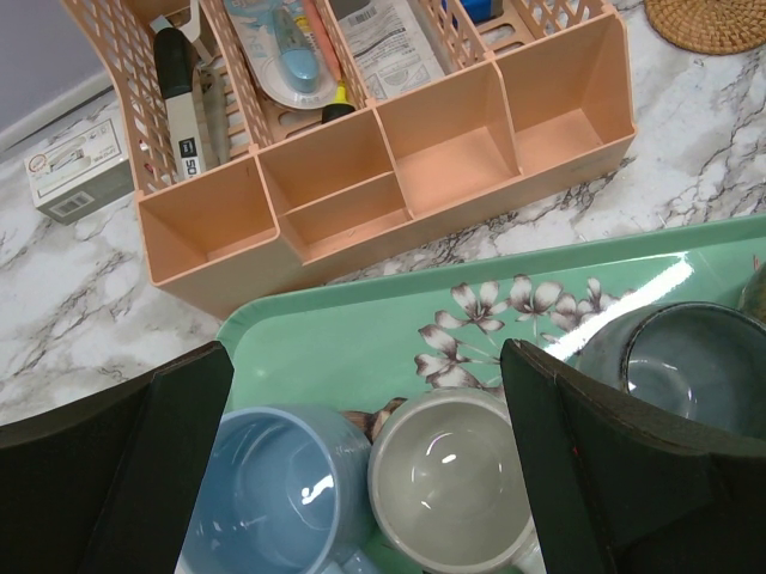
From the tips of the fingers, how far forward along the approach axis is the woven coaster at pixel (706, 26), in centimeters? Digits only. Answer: 31.9
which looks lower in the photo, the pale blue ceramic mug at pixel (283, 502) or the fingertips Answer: the pale blue ceramic mug at pixel (283, 502)
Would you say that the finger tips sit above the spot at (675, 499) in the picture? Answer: yes
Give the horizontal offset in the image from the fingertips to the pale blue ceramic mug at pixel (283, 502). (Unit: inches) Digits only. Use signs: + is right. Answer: -2.4
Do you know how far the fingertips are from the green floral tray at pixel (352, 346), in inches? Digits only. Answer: 7.3
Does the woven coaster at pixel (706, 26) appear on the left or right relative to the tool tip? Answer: right
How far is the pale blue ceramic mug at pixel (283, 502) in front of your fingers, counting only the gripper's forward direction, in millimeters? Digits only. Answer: 10
